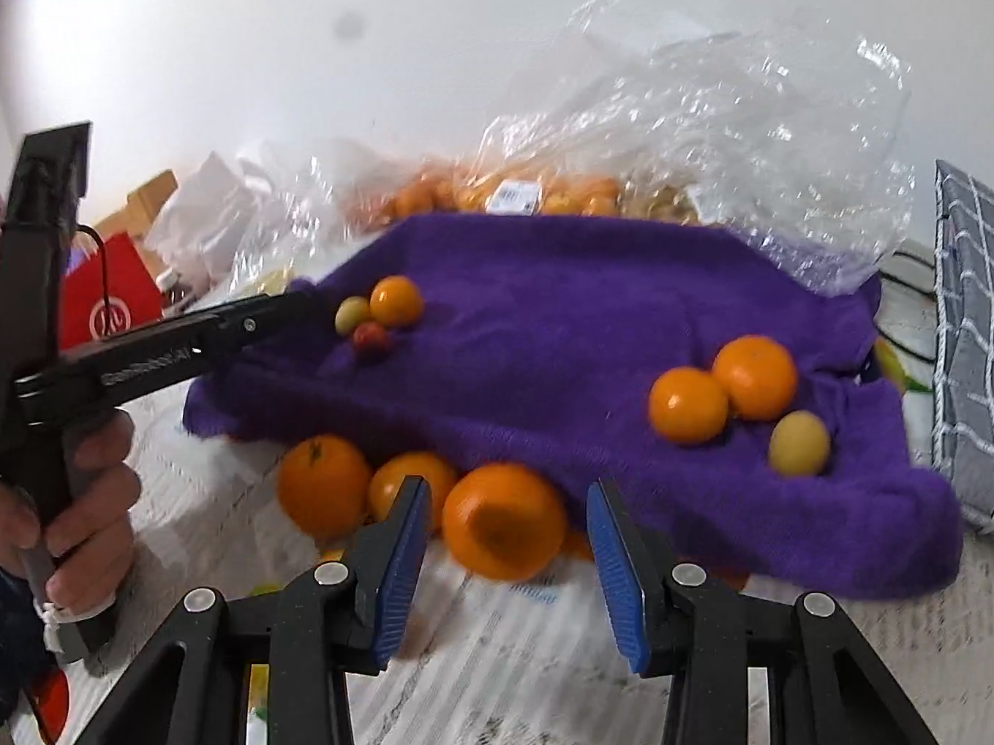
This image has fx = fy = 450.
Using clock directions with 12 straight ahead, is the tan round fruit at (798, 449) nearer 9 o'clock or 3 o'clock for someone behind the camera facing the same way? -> 3 o'clock
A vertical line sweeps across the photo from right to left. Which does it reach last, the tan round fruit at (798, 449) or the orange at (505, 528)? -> the orange
